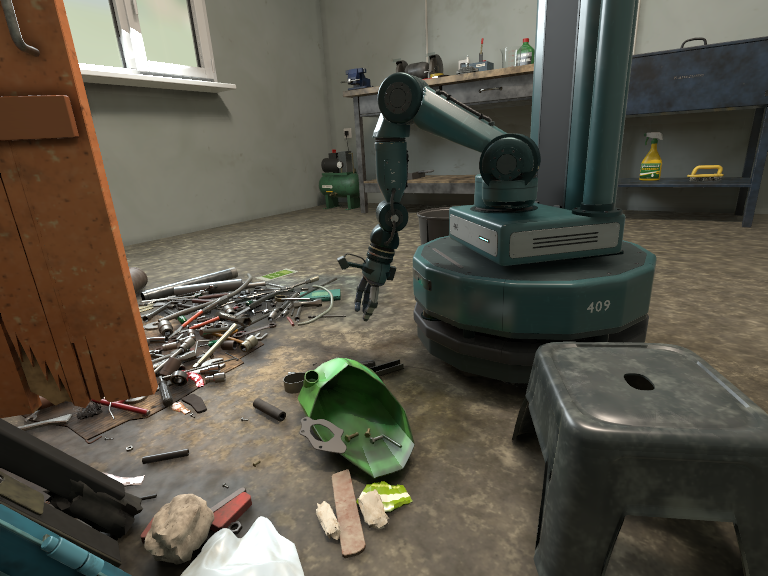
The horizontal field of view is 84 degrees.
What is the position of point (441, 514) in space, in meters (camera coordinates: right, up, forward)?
(0.080, -0.314, 0.596)

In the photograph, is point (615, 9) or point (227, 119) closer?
point (615, 9)

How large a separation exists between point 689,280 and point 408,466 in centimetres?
130.8

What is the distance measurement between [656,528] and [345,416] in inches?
19.97

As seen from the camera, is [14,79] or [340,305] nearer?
[14,79]

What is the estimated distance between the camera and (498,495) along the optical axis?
0.62m

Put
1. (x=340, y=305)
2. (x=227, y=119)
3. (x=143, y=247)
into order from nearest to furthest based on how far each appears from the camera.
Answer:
1. (x=340, y=305)
2. (x=143, y=247)
3. (x=227, y=119)

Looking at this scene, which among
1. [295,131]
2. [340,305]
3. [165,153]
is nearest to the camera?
[340,305]

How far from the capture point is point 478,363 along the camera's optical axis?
2.855 feet

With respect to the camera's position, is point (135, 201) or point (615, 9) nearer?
point (615, 9)

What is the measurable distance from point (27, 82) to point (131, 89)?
7.899 ft

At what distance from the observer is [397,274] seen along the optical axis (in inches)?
67.75

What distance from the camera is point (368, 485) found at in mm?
643

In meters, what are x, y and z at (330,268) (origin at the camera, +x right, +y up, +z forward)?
(-0.231, 0.084, 1.861)

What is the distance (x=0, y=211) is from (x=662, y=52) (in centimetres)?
270.9

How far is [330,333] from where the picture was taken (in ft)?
3.95

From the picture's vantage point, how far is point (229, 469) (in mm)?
704

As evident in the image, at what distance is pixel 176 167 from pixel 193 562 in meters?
2.77

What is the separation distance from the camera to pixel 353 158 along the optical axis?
12.939 ft

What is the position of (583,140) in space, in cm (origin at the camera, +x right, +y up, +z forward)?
(39.4, 29.1, 85.0)

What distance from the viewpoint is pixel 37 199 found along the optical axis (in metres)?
0.57

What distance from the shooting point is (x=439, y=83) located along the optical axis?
2691 mm

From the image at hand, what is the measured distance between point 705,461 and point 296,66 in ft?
12.62
